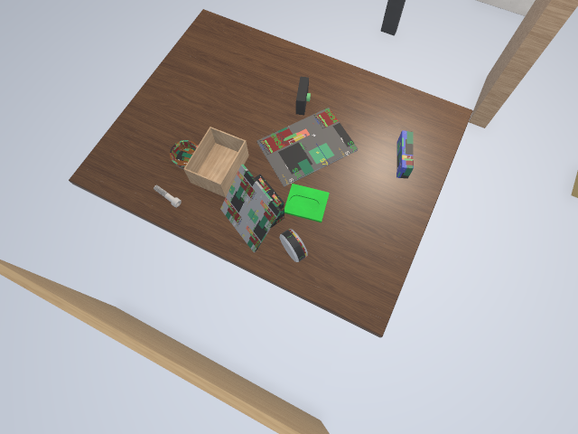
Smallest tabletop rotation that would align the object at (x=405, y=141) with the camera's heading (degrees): 8
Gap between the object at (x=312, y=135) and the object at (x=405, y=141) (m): 0.11
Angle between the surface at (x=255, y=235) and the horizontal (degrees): 58
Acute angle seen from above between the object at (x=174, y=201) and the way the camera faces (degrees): 52
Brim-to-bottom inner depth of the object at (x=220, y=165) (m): 0.08
